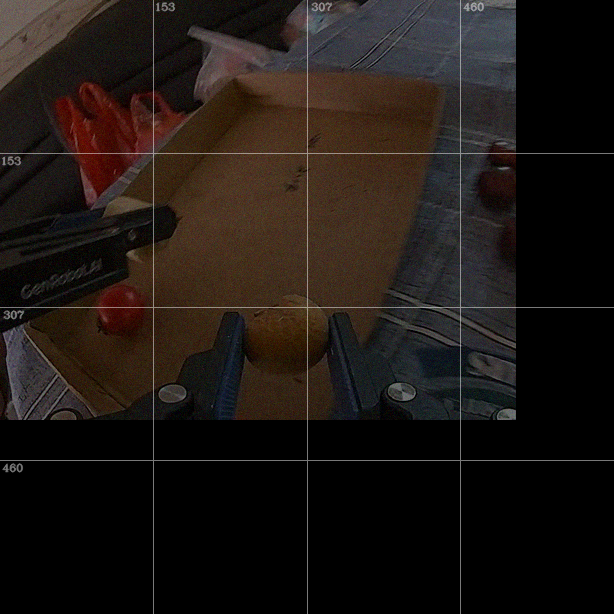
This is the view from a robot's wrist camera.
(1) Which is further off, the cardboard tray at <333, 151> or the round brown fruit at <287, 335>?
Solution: The cardboard tray.
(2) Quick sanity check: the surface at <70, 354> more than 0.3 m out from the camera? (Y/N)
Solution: N.
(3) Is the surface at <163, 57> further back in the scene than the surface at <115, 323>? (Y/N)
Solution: Y.
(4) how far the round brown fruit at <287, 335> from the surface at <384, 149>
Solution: Around 0.202 m.
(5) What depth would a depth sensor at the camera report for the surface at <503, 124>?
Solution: Around 0.242 m.
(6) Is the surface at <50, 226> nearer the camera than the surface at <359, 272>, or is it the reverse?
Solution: The surface at <50, 226>.
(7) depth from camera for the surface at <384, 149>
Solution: Around 0.265 m.
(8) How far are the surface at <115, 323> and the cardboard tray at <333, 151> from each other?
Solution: Around 0.200 m.
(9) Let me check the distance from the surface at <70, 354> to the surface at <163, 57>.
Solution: Around 0.978 m.
